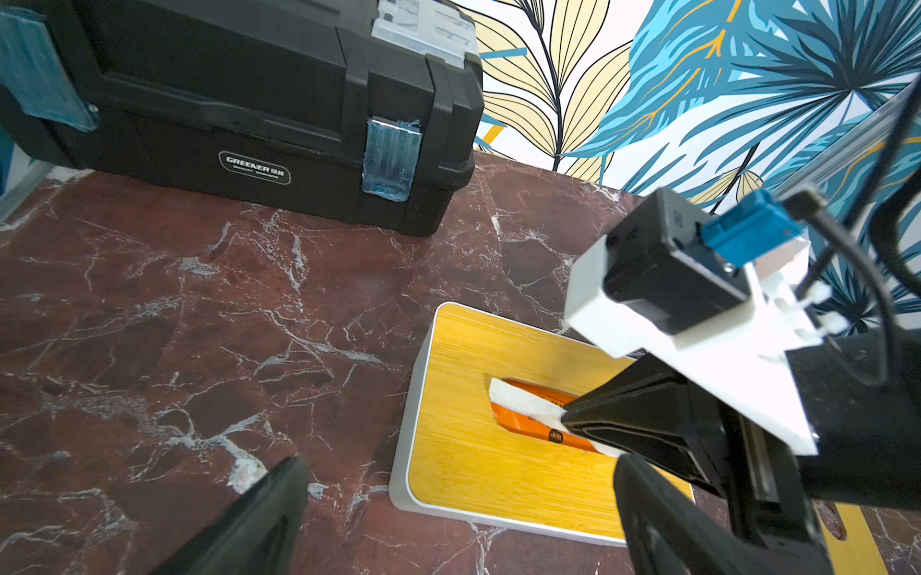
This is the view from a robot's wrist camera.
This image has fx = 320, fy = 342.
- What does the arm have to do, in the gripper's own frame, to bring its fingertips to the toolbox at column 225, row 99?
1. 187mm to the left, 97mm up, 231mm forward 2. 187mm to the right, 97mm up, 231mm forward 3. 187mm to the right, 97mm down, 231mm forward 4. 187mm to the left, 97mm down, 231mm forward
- 1. 187mm to the left, 97mm up, 231mm forward
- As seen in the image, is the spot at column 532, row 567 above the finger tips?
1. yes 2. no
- 2. no
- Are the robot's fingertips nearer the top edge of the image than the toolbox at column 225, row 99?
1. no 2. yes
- 1. no
